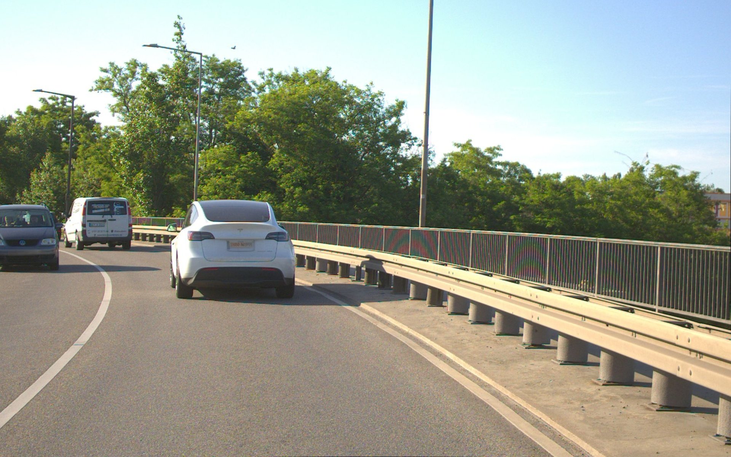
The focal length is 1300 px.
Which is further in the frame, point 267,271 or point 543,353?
point 267,271

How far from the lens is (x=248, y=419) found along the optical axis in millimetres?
9269

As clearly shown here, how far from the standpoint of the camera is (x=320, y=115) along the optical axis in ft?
201

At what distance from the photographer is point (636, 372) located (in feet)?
33.9

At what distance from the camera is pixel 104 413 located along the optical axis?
9.61 m

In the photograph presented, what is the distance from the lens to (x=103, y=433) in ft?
28.9

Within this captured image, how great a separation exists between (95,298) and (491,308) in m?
8.15

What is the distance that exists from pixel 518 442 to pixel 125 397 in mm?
3525

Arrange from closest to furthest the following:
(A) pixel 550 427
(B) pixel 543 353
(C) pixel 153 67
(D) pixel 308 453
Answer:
(D) pixel 308 453 < (A) pixel 550 427 < (B) pixel 543 353 < (C) pixel 153 67

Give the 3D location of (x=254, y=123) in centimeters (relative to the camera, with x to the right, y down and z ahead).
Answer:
(-502, -462, 6054)

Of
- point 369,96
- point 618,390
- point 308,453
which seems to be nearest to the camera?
point 308,453

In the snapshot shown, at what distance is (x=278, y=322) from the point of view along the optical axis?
16.7 metres

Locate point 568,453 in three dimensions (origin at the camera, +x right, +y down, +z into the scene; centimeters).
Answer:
(126, 140, 799)

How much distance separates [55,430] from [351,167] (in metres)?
59.9

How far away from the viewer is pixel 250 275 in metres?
20.1

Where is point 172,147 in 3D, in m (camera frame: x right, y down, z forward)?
(-9.61, -3.83, 65.62)

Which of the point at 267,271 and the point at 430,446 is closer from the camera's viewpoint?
the point at 430,446

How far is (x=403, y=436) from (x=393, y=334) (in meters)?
6.49

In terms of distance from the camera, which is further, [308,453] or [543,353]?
[543,353]

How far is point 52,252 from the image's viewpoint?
31.9m

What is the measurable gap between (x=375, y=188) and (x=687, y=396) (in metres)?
53.7

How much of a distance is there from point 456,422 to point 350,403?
1146 millimetres

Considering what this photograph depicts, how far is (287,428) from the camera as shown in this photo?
351 inches
